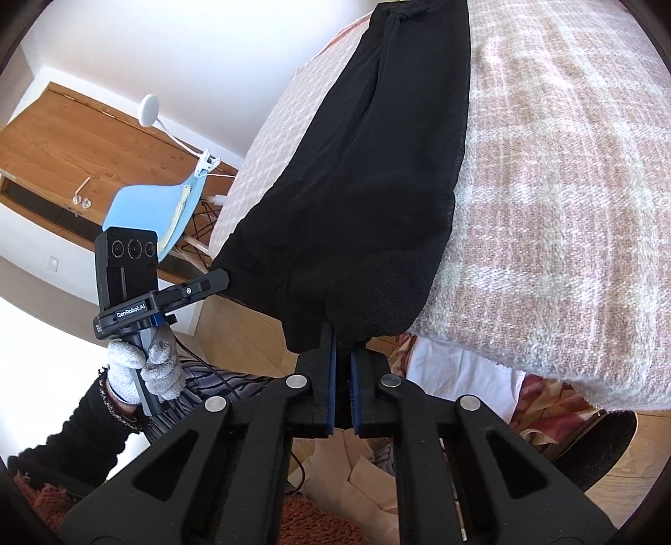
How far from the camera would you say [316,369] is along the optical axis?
90 millimetres

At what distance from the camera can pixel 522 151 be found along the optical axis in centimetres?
8.7

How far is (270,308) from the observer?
0.20 meters

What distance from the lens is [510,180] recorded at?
0.09 meters

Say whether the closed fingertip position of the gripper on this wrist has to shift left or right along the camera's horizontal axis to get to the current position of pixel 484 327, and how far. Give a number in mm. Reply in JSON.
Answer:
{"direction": "right", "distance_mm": 57}

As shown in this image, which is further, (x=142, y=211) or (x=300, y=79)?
(x=142, y=211)

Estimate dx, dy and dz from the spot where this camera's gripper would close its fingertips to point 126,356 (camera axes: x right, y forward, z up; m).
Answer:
(-0.228, 0.068, -0.062)

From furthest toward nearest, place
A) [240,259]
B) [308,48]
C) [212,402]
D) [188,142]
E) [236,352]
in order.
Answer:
1. [188,142]
2. [236,352]
3. [308,48]
4. [240,259]
5. [212,402]

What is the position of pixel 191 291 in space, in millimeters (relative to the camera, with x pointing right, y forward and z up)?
(-135, 212, -24)

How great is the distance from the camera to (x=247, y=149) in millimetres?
1538

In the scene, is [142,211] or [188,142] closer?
[142,211]

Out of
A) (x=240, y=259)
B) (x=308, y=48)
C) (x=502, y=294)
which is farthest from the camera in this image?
(x=308, y=48)

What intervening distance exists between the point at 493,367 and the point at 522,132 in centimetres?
36.9

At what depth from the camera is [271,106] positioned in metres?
1.04

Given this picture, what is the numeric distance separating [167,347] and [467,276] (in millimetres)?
282

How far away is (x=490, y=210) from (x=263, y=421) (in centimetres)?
11.8

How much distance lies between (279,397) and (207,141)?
1.92 metres

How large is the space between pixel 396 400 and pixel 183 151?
1.87 meters

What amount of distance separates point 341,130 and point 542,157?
0.17 meters

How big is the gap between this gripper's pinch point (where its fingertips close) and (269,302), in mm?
89

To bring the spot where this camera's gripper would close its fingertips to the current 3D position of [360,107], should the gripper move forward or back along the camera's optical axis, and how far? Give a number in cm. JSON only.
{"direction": "forward", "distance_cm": 7.1}

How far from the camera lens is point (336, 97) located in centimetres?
24.9

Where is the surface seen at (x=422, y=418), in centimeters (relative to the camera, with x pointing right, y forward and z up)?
(2.4, 6.1, -4.3)

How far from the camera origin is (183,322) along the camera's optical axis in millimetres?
1696

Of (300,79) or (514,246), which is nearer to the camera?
(514,246)

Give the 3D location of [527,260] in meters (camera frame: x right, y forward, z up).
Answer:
(0.073, 0.080, 0.002)

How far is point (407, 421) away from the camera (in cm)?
6.1
